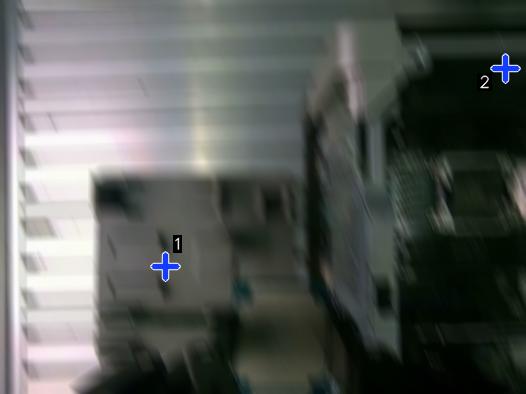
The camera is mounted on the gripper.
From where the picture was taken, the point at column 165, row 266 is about 356 mm away.
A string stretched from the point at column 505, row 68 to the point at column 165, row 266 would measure 356 mm.
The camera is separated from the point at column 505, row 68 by 243 mm.
